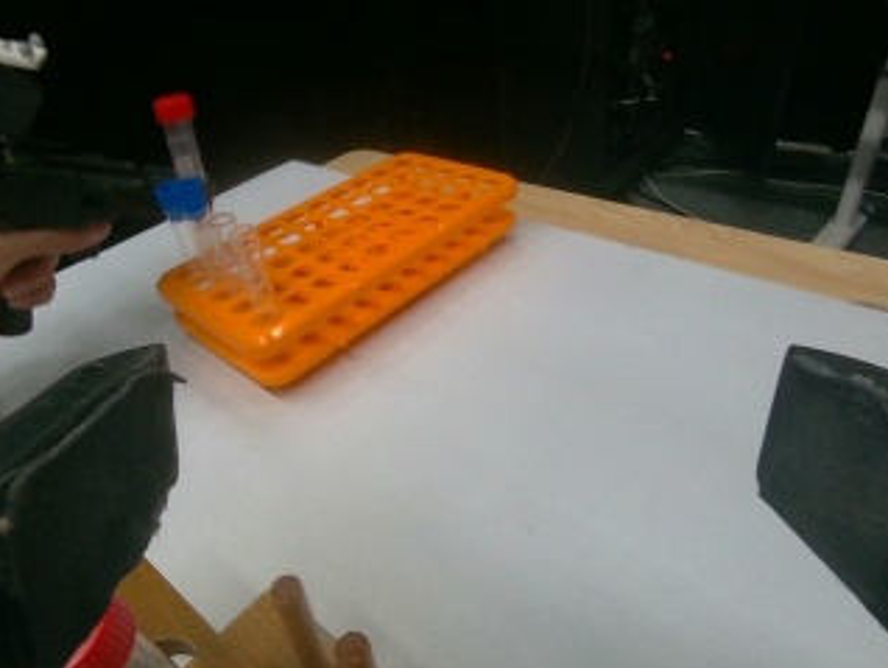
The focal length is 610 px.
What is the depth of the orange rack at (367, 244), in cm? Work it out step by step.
Actual size ≈ 24.7 cm
Edges: (198, 342), (511, 181)
Size in pixels = √((511 − 198)² + (342 − 181)²) = 352 px
Depth = focal length × actual size / size in pixels = 610 × 24.7 / 352 = 42.8 cm
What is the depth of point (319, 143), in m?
1.459
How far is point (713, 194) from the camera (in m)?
1.772
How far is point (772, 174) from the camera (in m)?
1.804
